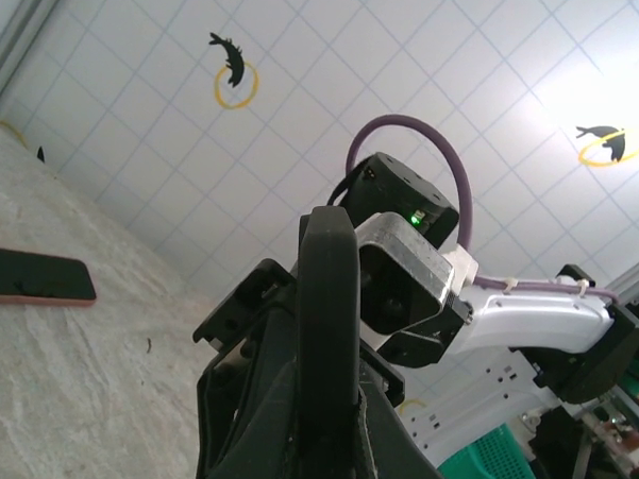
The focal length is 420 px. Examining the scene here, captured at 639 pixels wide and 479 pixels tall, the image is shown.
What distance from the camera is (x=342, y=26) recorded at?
643mm

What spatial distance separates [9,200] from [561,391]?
705mm

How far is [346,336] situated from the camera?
73 millimetres

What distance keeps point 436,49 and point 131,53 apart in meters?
0.485

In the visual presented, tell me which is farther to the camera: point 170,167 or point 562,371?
point 170,167

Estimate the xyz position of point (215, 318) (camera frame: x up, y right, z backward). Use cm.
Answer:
(-4.1, -5.5, -21.8)

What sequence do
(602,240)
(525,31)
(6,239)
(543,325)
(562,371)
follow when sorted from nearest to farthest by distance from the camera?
(543,325) < (562,371) < (6,239) < (525,31) < (602,240)

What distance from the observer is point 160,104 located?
689 millimetres

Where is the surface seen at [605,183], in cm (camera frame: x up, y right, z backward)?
(9.8, 49.8, -71.9)

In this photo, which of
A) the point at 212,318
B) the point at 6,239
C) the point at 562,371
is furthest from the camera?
the point at 6,239

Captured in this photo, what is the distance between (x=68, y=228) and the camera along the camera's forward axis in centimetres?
59.2

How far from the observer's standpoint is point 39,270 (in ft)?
1.612

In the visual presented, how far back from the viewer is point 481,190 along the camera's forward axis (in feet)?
2.386

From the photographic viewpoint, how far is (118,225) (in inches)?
26.89

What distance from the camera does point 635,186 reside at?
72.1 centimetres

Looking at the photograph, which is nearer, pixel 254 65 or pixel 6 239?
pixel 6 239

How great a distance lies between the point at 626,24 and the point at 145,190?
824mm

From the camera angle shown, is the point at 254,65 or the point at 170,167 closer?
the point at 254,65

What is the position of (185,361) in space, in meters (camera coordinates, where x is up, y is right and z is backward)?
(-0.170, -0.186, -0.575)

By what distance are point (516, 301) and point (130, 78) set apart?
656 millimetres

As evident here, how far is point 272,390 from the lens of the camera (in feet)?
0.253

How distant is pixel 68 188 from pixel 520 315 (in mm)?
662

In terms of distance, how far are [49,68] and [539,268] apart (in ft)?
3.027
